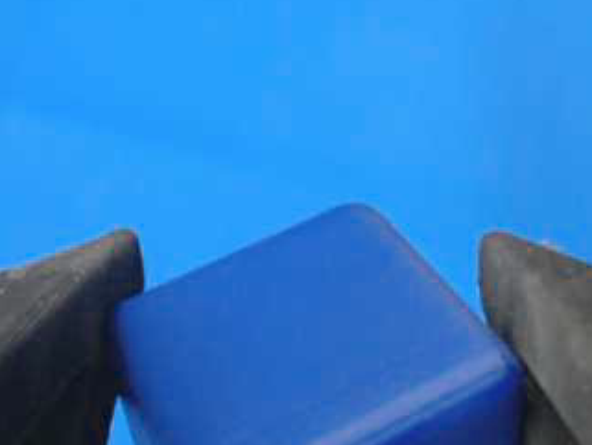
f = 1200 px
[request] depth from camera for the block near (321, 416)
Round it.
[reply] Depth: 13 cm.
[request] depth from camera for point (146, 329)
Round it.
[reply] Depth: 14 cm.
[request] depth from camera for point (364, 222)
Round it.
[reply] Depth: 16 cm.
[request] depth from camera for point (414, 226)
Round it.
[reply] Depth: 53 cm.
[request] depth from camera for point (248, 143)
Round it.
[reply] Depth: 53 cm.
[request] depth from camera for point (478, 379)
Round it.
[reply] Depth: 13 cm.
